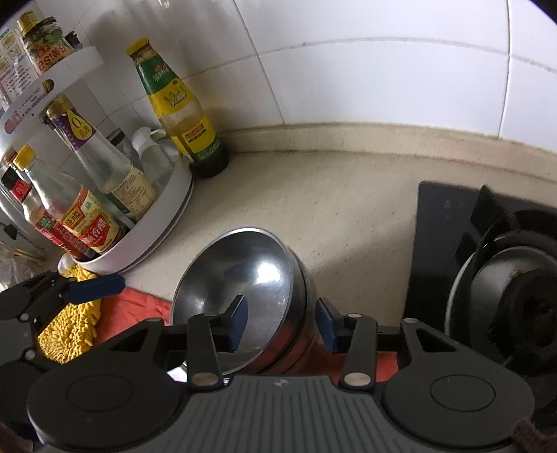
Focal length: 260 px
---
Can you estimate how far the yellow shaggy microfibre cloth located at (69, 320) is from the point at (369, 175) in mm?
about 542mm
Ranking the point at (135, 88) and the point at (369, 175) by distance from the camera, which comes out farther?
the point at (135, 88)
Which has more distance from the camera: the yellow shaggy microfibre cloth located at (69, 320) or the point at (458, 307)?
the yellow shaggy microfibre cloth located at (69, 320)
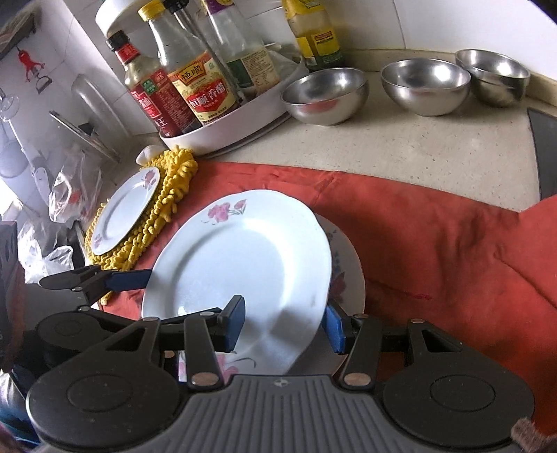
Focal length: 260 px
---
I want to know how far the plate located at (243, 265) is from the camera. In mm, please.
about 182mm
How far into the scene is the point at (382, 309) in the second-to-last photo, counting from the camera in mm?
about 227mm
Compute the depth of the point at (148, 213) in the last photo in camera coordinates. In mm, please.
about 331mm
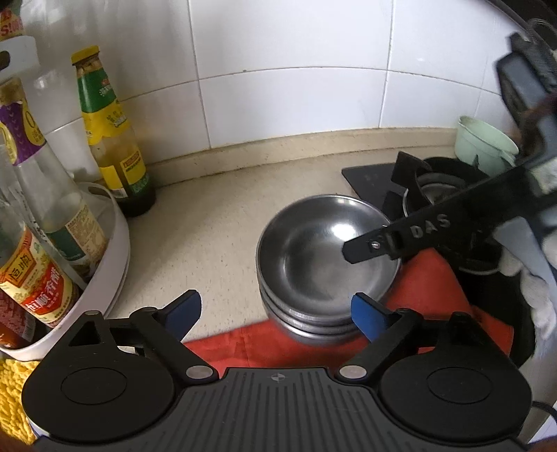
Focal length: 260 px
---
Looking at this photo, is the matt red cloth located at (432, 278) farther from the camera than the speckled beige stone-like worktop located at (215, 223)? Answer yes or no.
no
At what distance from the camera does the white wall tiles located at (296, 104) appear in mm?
about 394mm
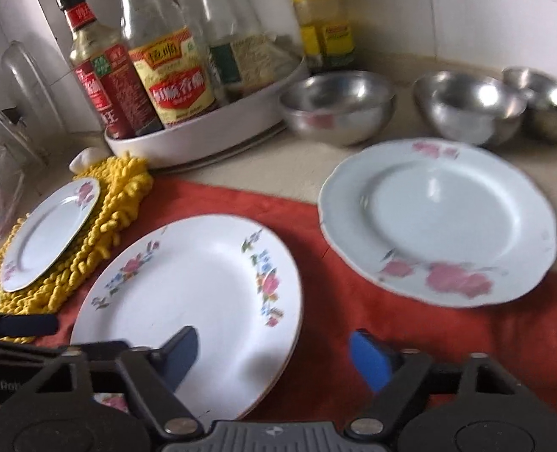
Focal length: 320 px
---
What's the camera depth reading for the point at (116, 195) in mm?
about 297mm
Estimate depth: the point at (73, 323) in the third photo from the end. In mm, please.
about 112mm
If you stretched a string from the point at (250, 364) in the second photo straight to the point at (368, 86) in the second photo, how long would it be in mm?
about 314mm
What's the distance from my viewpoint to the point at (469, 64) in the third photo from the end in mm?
about 224mm
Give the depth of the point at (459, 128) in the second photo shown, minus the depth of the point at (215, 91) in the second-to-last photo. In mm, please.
-117mm
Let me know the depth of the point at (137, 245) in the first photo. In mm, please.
about 349mm
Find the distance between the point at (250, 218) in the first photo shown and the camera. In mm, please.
about 352mm
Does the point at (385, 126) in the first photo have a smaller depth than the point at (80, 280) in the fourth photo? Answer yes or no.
no
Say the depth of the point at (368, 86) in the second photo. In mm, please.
about 263mm
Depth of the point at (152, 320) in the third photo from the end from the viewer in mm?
about 85mm
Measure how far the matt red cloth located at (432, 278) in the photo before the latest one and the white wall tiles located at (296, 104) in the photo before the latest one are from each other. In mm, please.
about 334mm
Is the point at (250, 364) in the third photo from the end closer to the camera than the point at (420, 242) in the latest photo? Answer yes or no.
yes
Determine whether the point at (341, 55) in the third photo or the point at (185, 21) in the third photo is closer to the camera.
the point at (185, 21) in the third photo
